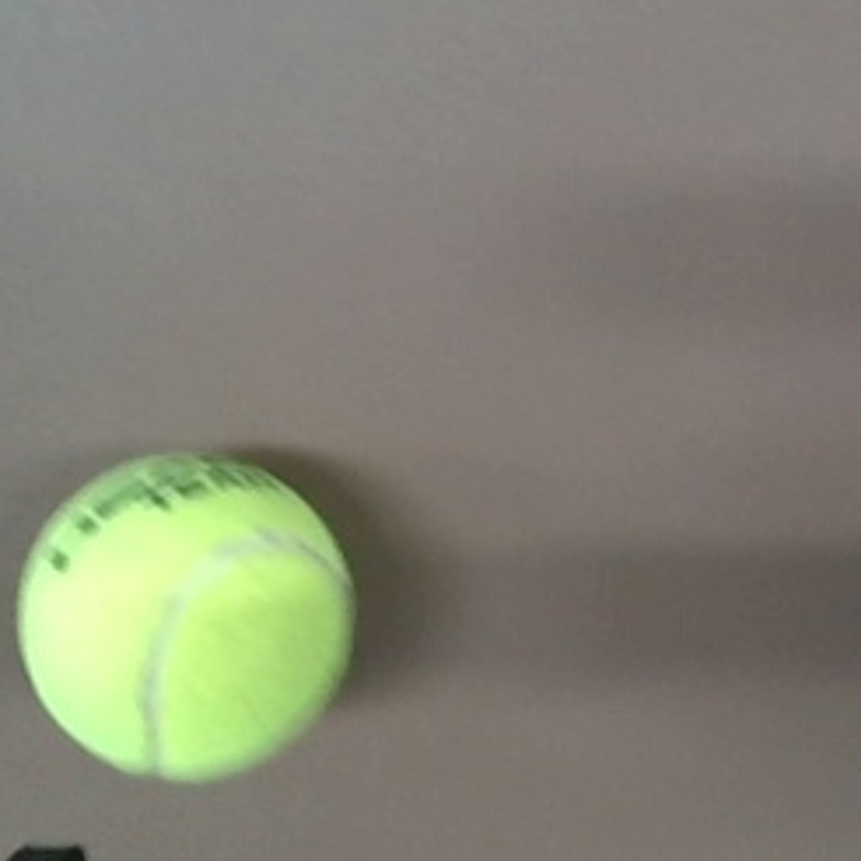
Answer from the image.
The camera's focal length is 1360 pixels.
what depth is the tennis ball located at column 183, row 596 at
approx. 0.279 m
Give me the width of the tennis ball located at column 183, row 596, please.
approx. 0.070 m
